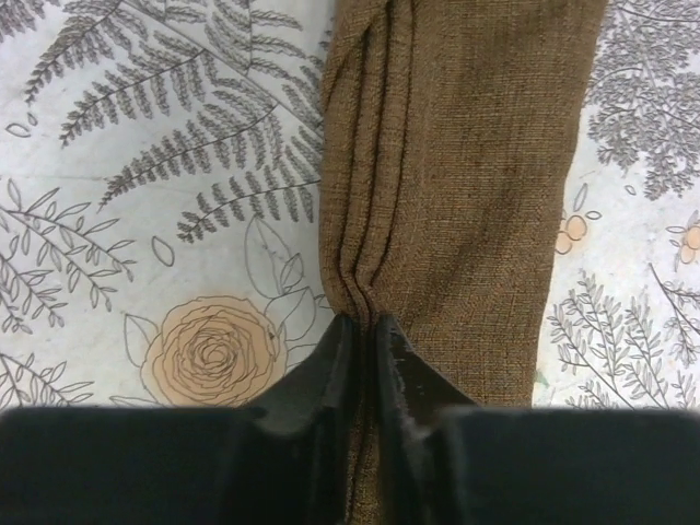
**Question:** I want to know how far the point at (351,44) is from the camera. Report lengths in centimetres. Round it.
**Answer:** 14 cm

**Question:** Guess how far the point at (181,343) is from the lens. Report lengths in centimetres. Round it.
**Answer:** 14 cm

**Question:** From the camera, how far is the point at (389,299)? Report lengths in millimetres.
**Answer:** 148 mm

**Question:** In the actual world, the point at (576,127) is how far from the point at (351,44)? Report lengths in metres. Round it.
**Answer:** 0.08 m

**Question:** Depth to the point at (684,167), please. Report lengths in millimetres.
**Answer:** 184 mm

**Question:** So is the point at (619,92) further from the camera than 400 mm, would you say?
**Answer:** nope

